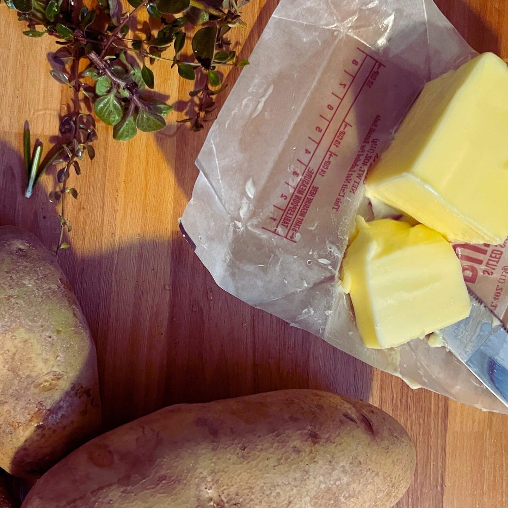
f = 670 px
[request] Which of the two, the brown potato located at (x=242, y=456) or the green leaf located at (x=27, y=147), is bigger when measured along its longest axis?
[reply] The brown potato, at its longest.
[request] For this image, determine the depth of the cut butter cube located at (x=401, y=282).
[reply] It's about 26.0 cm away.
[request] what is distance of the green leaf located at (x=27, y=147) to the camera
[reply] The green leaf located at (x=27, y=147) sits about 25.1 cm away.
